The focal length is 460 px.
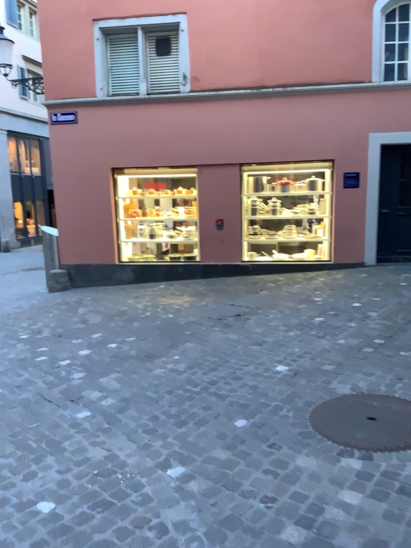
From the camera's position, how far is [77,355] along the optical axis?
4.44m

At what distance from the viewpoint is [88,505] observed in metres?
2.07

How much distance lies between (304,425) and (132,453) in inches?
39.1

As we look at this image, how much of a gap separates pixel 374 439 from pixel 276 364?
4.28 ft

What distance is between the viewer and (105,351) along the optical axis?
452cm

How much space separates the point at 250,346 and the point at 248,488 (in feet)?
7.07

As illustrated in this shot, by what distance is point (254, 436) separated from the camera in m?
2.60

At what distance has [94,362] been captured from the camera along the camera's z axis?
4203 mm

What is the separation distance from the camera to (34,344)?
4.93 m

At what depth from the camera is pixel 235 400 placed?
311 cm

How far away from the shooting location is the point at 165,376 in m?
3.67

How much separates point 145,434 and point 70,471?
49 centimetres

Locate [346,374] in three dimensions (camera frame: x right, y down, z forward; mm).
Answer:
(1054, 791, 3406)

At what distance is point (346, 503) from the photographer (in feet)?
6.48

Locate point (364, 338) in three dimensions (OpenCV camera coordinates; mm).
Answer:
(1456, 642, 4199)

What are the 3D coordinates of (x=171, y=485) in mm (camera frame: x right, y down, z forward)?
(-160, 1043, 2197)

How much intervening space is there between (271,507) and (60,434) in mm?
1430
